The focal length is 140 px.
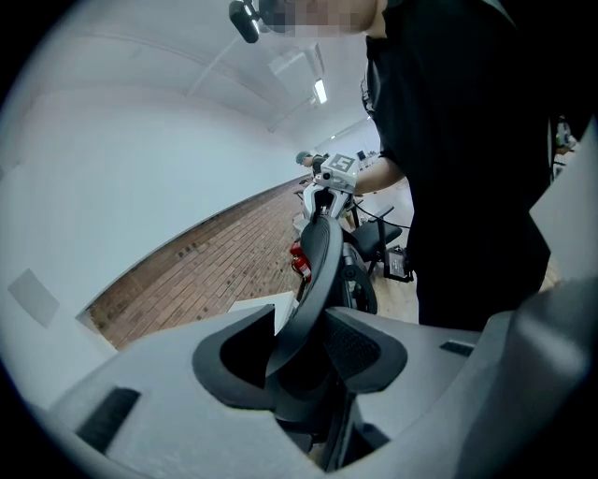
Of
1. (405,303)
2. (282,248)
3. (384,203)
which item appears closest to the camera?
(405,303)

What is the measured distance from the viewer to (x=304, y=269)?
2.004 metres

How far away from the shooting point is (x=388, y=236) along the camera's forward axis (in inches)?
45.63

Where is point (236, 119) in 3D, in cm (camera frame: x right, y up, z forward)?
(-105.7, 202.2, 186.4)

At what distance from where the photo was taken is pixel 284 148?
3.235m

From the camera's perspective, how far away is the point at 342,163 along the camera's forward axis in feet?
0.965

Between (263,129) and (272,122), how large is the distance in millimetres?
507

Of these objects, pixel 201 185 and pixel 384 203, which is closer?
pixel 201 185

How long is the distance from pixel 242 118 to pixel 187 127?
56.80 inches

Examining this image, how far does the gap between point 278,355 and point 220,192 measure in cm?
147.2

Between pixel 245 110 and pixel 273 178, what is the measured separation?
1.610m

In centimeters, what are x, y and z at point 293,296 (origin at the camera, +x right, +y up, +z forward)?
(-3.2, -34.7, 80.9)

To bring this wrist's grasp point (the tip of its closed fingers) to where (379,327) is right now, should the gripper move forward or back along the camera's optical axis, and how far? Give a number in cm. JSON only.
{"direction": "back", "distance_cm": 5.1}

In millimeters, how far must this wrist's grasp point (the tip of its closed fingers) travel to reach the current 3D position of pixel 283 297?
769

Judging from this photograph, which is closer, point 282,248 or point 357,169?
point 357,169

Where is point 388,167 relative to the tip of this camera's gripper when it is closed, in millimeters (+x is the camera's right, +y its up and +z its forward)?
(261, 266, 251)

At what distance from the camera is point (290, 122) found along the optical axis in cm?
357.6

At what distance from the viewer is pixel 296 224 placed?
2.357m

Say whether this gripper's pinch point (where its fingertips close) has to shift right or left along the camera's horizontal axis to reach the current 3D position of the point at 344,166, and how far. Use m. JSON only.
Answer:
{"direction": "right", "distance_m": 0.093}

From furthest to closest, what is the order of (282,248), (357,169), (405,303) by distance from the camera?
(282,248), (405,303), (357,169)

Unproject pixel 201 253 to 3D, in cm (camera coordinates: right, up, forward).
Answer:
(-77.2, -11.8, 98.4)

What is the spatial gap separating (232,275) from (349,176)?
120.7cm

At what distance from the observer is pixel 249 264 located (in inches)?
53.63

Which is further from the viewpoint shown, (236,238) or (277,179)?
(277,179)

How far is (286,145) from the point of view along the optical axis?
136.90 inches

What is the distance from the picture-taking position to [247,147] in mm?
1880

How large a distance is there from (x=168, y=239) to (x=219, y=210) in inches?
20.67
